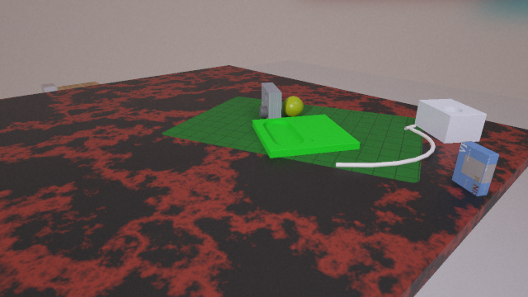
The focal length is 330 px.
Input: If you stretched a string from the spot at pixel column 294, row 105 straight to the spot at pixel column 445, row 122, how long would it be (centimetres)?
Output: 27.5 cm.
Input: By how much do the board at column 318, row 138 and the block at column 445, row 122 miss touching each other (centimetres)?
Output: 15.3 cm.
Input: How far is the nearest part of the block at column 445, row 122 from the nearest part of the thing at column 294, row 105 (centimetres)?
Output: 22.2 cm.
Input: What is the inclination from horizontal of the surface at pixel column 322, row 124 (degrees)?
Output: 0°.
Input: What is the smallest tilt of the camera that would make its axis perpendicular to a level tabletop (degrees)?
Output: 66°.
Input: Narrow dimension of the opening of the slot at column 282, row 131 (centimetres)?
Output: 5.3 cm.
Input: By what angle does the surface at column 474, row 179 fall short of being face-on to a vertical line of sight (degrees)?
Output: 90°.
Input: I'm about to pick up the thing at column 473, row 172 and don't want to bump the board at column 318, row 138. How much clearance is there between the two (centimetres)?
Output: 14.4 cm.
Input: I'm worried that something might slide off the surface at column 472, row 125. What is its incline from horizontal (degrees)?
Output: 90°.
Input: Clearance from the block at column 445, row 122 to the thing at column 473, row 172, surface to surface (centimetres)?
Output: 13.0 cm.
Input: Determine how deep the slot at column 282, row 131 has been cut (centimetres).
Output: 0.7 cm.
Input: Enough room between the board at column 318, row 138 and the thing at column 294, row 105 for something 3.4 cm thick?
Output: No.
